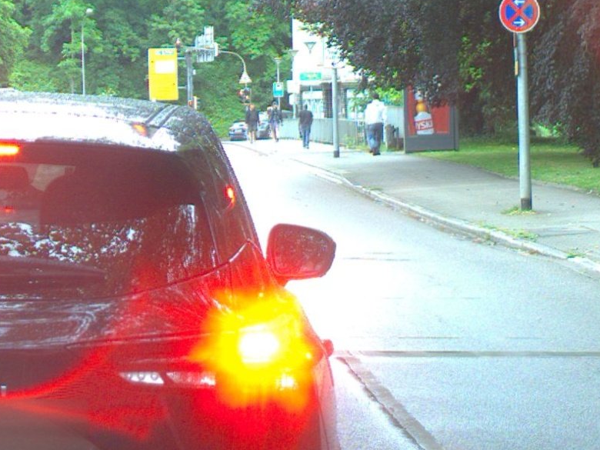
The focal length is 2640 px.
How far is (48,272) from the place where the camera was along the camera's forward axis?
5.13 meters

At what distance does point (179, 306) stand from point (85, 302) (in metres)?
0.21

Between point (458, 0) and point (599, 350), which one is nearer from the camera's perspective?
point (599, 350)

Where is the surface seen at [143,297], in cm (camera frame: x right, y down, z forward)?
(-30, 14, 514)

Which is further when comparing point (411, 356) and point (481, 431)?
point (411, 356)

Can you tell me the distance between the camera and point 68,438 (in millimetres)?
5116

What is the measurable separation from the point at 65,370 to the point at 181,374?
0.23 m

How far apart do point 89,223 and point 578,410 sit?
9937mm

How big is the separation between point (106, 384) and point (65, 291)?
211mm

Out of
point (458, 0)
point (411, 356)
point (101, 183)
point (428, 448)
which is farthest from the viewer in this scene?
point (458, 0)

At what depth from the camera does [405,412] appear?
46.5 ft

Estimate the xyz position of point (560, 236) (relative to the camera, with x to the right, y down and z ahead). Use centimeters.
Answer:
(322, 14, 3293)

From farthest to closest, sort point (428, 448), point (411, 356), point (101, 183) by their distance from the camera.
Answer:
point (411, 356), point (428, 448), point (101, 183)

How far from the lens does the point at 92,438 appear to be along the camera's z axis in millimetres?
5235

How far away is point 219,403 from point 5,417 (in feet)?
1.39

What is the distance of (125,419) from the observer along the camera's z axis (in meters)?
5.16

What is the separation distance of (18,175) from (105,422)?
0.65 metres

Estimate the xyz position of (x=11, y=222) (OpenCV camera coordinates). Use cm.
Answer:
(-57, 0, 518)

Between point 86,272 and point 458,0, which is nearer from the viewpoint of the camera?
point 86,272

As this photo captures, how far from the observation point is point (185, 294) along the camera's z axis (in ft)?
17.1

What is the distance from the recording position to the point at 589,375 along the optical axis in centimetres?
1673

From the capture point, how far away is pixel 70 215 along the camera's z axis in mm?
5243

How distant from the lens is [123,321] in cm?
506
